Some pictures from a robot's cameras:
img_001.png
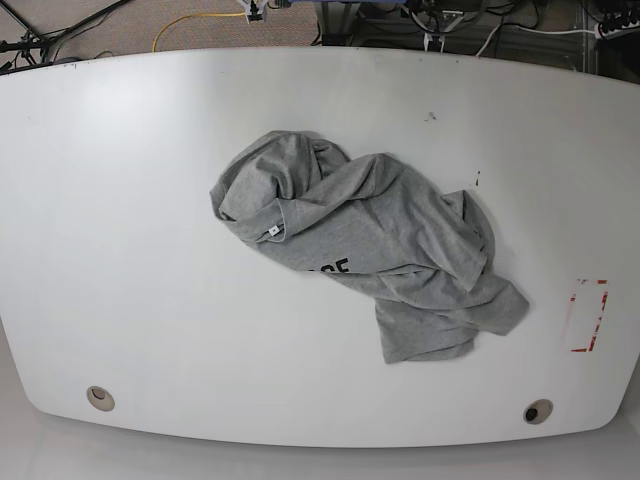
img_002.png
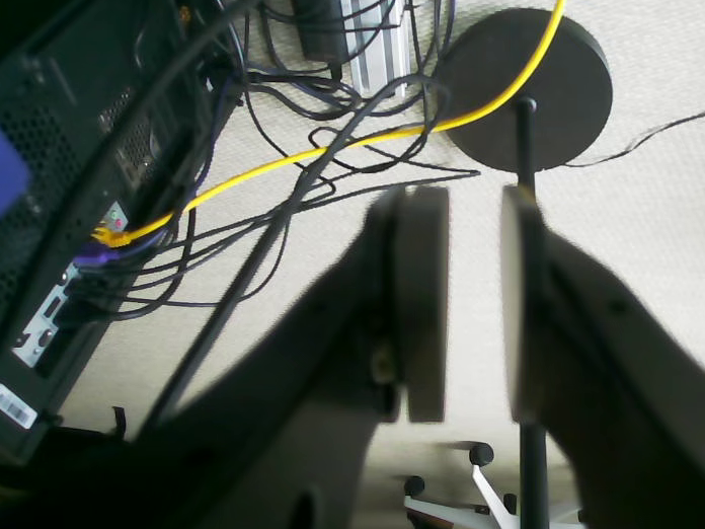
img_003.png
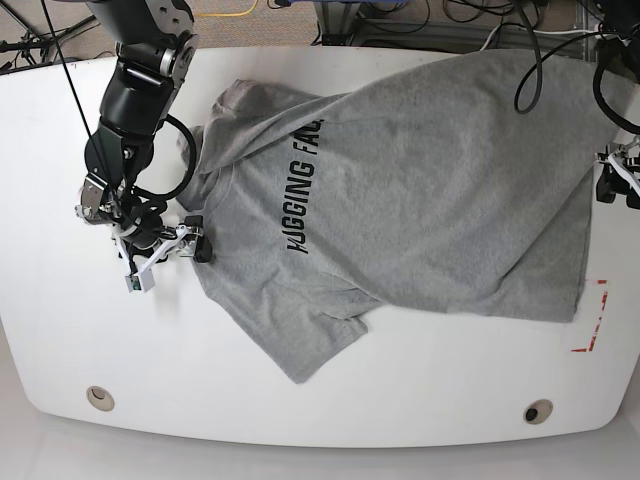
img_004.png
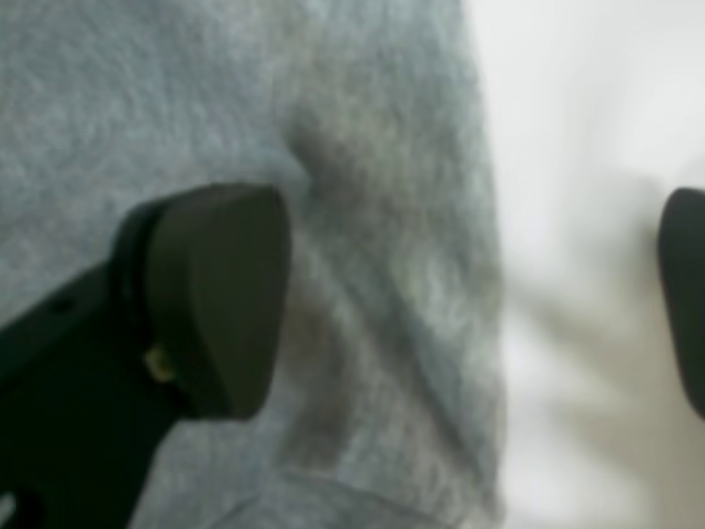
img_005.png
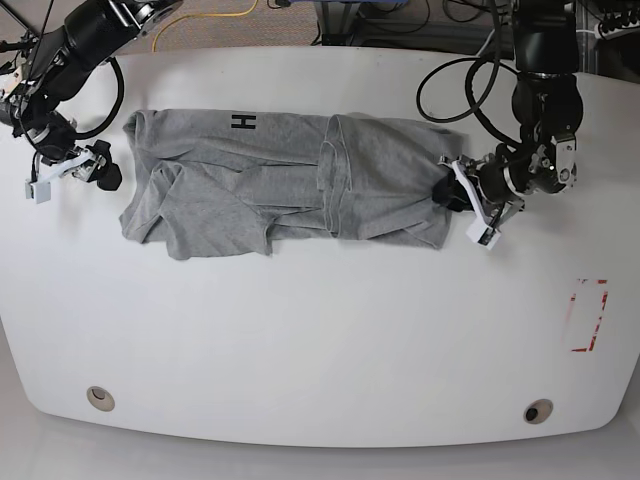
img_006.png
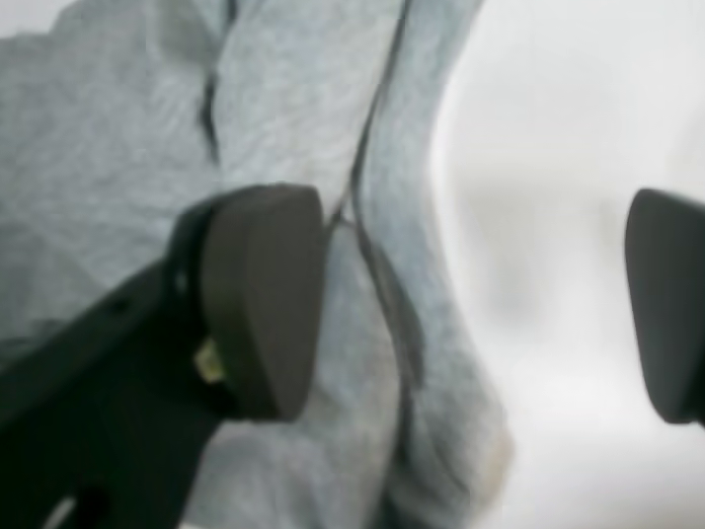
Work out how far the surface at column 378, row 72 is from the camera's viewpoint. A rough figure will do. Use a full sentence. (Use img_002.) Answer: Judging by eye, the surface at column 378, row 72 is 69 cm from the camera.
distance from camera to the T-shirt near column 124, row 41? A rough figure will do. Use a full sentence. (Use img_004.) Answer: The T-shirt near column 124, row 41 sits 12 cm from the camera.
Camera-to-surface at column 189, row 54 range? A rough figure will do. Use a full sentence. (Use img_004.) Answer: The range from the camera to the surface at column 189, row 54 is 12 cm.
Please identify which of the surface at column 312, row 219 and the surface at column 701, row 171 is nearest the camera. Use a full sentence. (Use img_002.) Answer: In the comparison between the surface at column 312, row 219 and the surface at column 701, row 171, the closer to the camera is the surface at column 701, row 171.
